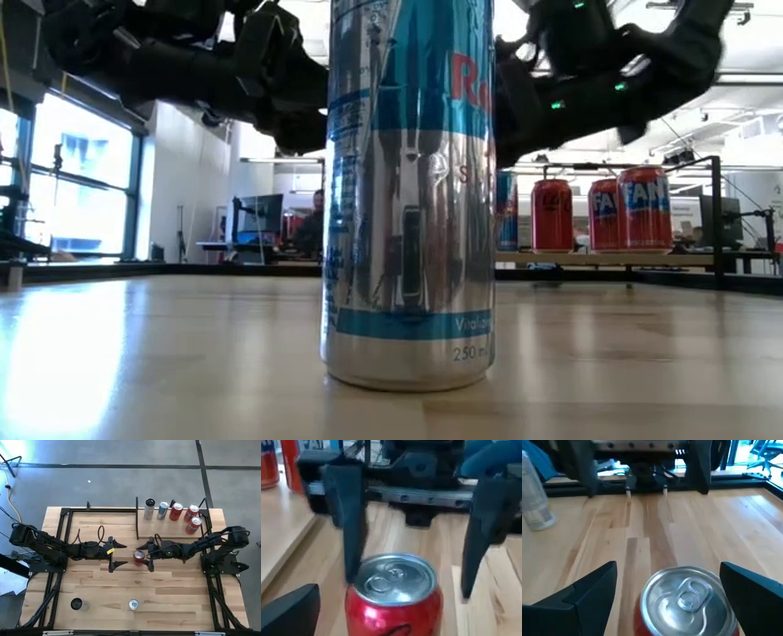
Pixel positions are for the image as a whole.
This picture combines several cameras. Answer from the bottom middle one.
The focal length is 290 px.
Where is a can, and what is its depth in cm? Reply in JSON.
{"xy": [393, 620], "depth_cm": 15.4}
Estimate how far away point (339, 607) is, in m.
0.33
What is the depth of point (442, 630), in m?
0.31
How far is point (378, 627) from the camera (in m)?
0.16
